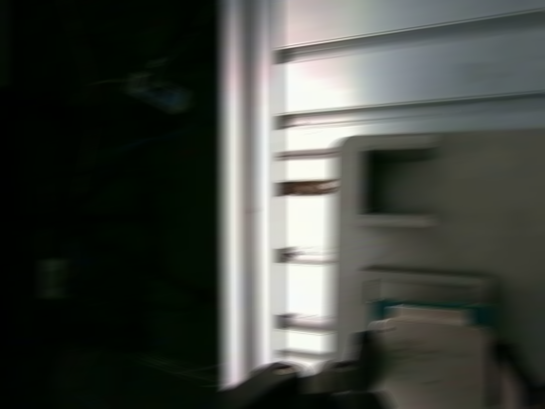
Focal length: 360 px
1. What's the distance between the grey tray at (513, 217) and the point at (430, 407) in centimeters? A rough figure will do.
8 cm
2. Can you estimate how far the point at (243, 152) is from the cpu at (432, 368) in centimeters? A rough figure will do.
14 cm
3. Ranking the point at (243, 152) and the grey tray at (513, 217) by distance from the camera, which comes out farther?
the point at (243, 152)
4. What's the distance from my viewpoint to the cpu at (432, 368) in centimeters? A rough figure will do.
15 cm
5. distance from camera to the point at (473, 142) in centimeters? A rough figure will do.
15 cm
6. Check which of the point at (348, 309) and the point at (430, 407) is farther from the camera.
the point at (348, 309)
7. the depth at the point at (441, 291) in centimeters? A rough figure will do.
15 cm
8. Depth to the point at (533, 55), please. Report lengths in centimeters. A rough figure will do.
15 cm
